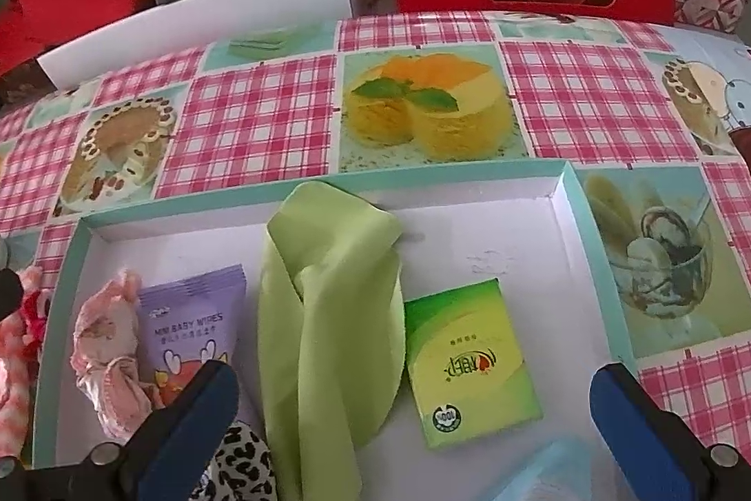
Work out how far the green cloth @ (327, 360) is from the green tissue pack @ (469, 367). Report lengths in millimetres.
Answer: 56
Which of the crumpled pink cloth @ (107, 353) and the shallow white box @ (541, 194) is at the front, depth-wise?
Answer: crumpled pink cloth
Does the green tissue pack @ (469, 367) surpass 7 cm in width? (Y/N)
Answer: N
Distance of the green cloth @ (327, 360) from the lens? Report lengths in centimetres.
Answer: 16.3
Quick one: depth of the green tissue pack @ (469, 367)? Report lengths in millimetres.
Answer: 160
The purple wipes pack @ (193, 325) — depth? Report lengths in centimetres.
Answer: 17.6
